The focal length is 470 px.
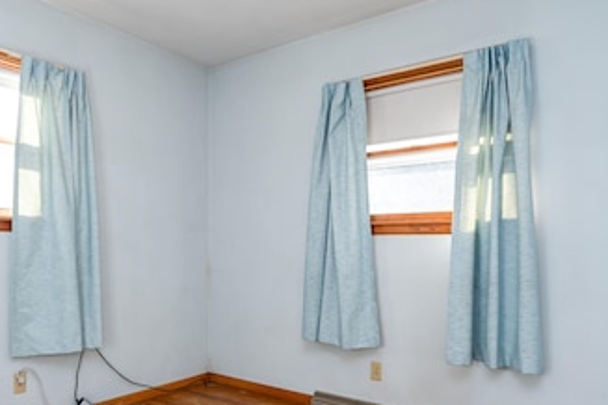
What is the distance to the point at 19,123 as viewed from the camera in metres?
2.48

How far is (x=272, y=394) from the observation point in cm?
328

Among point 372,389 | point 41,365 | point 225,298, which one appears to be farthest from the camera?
point 225,298

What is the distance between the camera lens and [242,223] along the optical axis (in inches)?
142

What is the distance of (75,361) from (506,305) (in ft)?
8.26

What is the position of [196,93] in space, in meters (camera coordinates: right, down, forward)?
(-0.90, -0.84, 3.81)

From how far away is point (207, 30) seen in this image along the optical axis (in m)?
3.26

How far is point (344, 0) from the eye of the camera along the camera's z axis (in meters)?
2.97

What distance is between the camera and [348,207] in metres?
3.04

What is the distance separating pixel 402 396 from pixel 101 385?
6.34 ft

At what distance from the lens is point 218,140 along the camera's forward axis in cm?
381

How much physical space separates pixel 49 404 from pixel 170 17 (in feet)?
8.24

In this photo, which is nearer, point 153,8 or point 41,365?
point 41,365

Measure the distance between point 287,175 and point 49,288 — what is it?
5.80 feet

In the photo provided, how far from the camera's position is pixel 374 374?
2930 mm

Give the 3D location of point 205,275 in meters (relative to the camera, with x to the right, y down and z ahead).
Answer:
(-0.83, 0.62, 3.71)

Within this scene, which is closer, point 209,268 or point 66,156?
point 66,156

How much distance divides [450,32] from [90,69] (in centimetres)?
218

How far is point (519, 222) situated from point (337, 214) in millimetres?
1015

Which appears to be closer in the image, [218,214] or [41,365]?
[41,365]

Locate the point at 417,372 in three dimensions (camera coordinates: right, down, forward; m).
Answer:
(0.66, 1.04, 2.80)

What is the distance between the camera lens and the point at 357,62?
3.22 metres

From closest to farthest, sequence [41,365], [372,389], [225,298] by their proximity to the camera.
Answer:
[41,365] < [372,389] < [225,298]
